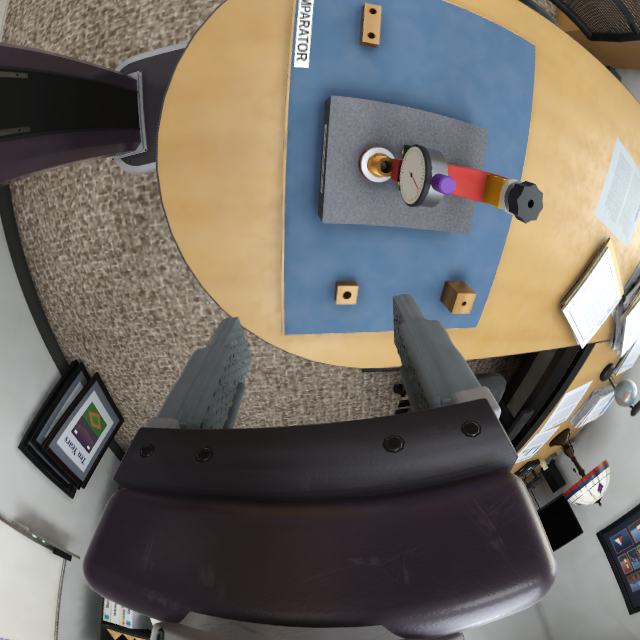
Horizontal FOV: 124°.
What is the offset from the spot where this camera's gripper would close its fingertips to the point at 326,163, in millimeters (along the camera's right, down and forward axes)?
(9, -189, 160)

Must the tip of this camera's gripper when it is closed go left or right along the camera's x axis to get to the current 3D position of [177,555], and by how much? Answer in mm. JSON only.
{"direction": "left", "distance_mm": 25}

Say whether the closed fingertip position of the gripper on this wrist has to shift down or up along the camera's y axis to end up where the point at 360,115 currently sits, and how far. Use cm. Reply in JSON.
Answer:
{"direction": "up", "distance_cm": 24.2}

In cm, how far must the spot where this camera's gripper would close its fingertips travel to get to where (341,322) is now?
34.9

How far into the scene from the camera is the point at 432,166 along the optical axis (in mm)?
200

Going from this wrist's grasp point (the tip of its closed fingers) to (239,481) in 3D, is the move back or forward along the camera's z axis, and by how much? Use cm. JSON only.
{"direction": "back", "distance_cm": 10.0}

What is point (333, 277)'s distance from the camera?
45.1cm

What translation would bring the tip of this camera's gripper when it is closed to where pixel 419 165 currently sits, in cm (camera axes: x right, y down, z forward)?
(8.2, -13.1, 5.6)

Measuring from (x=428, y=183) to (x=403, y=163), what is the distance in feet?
0.167

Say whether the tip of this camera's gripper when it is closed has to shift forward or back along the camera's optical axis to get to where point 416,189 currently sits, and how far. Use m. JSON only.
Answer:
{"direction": "forward", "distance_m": 0.066}

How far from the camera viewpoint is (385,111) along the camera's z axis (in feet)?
0.926

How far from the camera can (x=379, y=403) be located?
72.05 inches

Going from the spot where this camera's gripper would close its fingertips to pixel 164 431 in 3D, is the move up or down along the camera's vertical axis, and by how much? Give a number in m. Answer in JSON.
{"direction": "down", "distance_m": 0.025}

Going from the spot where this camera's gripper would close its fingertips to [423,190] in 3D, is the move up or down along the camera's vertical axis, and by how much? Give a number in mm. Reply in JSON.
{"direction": "up", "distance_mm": 108}

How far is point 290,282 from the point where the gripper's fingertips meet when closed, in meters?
0.302

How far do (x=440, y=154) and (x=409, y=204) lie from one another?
53 mm

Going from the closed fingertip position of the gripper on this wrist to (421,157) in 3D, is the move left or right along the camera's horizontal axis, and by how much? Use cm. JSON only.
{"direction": "right", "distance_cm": 8.3}

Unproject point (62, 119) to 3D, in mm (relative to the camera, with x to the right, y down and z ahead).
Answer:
(-470, -366, 299)

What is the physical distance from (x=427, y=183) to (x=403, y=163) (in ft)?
0.167

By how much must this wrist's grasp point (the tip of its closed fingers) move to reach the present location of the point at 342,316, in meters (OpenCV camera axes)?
(0.039, -0.011, 0.341)
